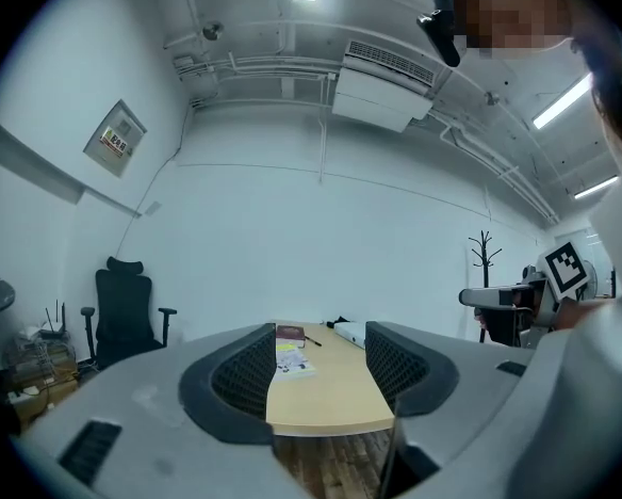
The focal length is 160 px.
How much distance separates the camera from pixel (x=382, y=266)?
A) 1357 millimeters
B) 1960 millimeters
A
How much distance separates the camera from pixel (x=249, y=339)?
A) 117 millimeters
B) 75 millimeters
B
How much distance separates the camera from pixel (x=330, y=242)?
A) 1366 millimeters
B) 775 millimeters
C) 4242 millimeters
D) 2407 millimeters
A
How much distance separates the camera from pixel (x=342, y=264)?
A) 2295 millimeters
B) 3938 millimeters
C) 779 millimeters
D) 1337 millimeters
D
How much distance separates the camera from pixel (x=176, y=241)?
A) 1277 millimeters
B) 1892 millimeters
A
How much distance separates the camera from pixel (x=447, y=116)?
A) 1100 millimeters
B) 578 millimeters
A
